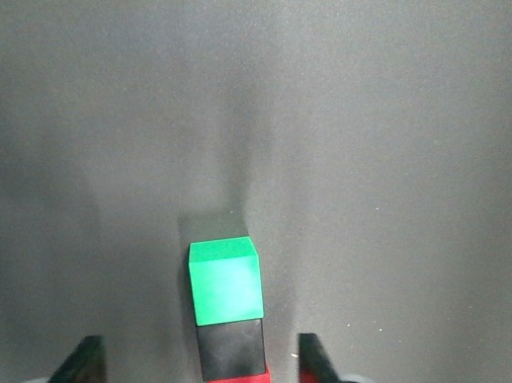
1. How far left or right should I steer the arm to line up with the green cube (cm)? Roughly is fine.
About 1 centimetre right, I think.
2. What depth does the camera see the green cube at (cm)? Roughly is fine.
Roughly 19 centimetres from the viewpoint.
